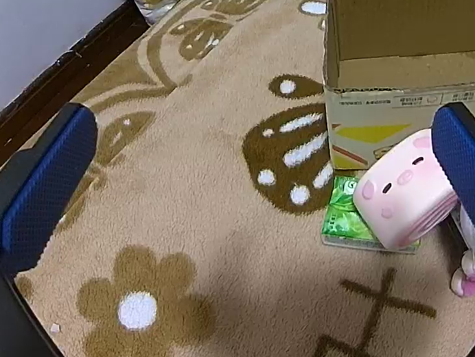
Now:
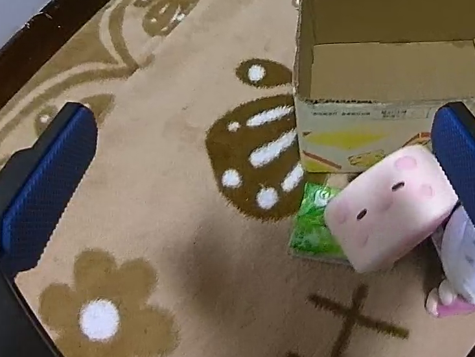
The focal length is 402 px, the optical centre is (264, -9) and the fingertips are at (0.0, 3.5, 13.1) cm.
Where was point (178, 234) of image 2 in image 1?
[216, 229]
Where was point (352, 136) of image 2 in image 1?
[376, 129]
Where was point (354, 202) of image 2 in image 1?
[378, 178]
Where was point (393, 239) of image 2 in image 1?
[413, 215]
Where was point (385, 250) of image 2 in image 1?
[407, 226]
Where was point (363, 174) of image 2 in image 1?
[386, 155]
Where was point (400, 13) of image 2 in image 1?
[415, 27]
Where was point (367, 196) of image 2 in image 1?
[390, 172]
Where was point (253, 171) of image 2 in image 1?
[287, 170]
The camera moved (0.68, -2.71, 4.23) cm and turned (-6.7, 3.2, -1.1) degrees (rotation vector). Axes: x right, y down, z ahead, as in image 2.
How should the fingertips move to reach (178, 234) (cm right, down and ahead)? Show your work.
Match in image 1: (216, 229)
Lens distortion: too large to triangulate
Estimated depth ≈ 26.4 cm
Right of the camera ≈ -6.7 cm
Down from the camera ≈ 18.8 cm
From the fingertips = (right, down, depth) - fingertips = (-6.7, 18.8, 26.4) - (0.0, 3.5, 13.1) = (-6.7, 15.3, 13.3) cm
Is that point where the fingertips would close? no
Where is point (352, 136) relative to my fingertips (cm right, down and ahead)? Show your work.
Match in image 1: (376, 129)
Lens distortion: large, but it mostly cancels out here
Without the rotation = (376, 129) rotated by (6.7, -3.2, 1.1) degrees = (347, 79)
Shift in y = 79 - 136 = -57 px
Pixels from centre = 79 - (-9) = 88 px
Depth = (focal length * move down - pixels from centre * move ahead) / shift = (402 * (-2.71) - 88 * 4.23) / (-57) = (-1089.42 - 372.24) / (-57) = -1461.66 / (-57) = 25.6 cm
Right of the camera ≈ 6.0 cm
Down from the camera ≈ 9.9 cm
From the fingertips = (right, down, depth) - fingertips = (6.0, 9.9, 25.6) - (0.0, 3.5, 13.1) = (6.0, 6.4, 12.5) cm
Is that point where the fingertips would close? no
